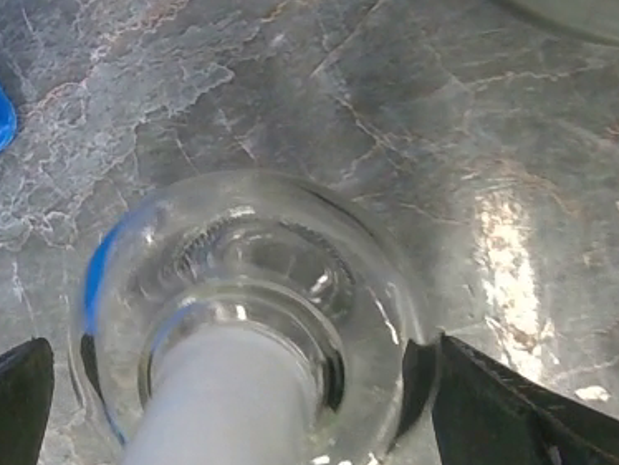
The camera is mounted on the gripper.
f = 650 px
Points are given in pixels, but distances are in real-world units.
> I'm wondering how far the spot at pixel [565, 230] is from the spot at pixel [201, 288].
About 10.0 centimetres.
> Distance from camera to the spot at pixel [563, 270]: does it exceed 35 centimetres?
No.
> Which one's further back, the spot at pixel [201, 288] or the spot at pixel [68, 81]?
The spot at pixel [68, 81].
